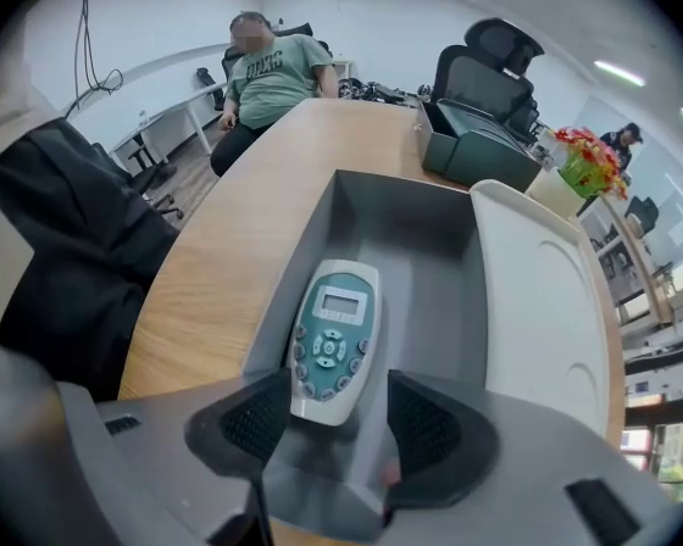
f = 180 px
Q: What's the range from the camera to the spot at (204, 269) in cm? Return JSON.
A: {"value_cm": 17}
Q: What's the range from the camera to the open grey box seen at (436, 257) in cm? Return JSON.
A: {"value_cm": 17}
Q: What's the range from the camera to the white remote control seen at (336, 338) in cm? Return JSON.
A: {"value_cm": 11}
